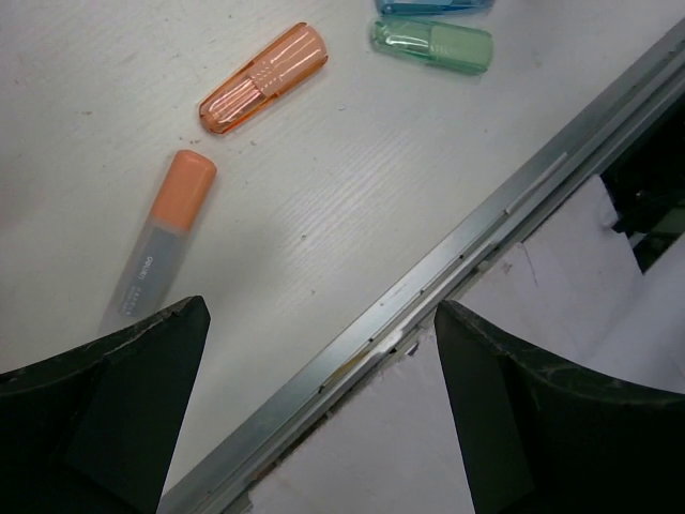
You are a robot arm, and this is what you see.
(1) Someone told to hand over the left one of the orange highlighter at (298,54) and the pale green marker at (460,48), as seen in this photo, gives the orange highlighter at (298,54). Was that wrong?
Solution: no
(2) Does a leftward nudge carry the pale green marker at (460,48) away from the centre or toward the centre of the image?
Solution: toward the centre
